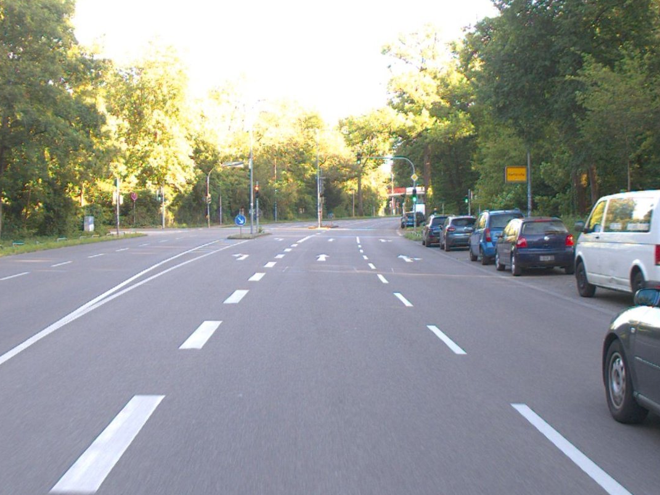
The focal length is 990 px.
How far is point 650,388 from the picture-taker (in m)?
7.23

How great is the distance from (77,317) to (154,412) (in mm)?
7280

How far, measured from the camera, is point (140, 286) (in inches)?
825

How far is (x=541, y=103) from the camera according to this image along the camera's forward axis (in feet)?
138

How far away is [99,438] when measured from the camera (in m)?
6.87

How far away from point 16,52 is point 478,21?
73.5 ft

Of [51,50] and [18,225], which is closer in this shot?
[51,50]

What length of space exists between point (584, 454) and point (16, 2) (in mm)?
42574

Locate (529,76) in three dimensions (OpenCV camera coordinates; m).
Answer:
(8.17, -6.71, 40.87)

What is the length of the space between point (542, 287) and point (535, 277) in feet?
11.1

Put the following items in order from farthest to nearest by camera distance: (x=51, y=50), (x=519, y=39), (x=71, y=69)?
1. (x=71, y=69)
2. (x=51, y=50)
3. (x=519, y=39)

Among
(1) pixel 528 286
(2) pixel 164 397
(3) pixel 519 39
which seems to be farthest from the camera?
(3) pixel 519 39

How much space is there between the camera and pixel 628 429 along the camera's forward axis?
7350mm

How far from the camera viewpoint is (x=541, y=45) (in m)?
41.8

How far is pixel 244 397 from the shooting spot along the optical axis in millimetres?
8583

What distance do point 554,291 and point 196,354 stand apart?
37.3ft

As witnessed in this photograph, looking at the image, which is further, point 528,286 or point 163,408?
point 528,286

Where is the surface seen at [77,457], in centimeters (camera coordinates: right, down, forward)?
(-160, 127, 633)

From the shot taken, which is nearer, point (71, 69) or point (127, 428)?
point (127, 428)

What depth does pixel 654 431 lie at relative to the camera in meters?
7.09

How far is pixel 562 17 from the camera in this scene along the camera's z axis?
39.1 meters

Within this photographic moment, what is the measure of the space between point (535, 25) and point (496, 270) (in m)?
15.3

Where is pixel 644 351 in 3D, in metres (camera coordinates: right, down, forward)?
(2.32, 0.73, 7.42)
